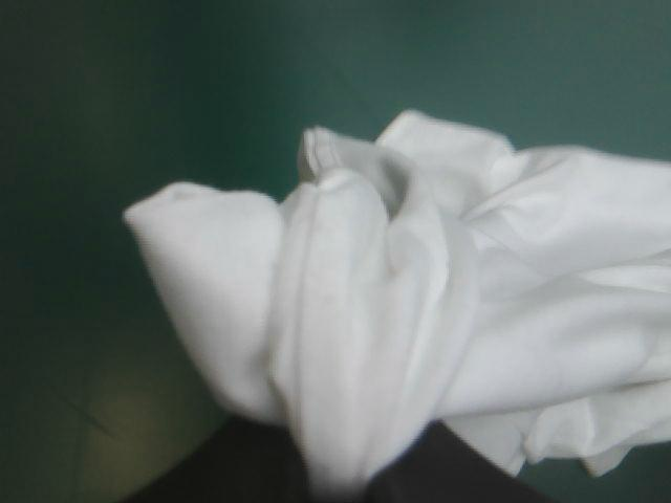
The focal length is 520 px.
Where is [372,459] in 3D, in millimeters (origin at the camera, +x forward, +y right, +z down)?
(68, 5, 30)

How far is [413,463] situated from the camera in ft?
0.22

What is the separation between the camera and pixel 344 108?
1.231 ft

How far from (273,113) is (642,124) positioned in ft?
0.85

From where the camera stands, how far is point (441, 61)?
375 millimetres

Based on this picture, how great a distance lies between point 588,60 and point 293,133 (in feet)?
0.71

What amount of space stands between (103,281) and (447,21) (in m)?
0.31

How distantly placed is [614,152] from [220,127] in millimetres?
278

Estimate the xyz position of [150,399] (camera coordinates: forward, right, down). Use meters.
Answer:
(0.354, -0.122, 0.118)

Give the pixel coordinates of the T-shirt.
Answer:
(347, 346)

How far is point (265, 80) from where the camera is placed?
0.38m

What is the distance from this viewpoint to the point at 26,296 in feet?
1.21

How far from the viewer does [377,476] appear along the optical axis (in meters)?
0.06

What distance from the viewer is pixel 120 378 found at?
357 millimetres

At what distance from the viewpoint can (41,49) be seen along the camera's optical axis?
15.30 inches
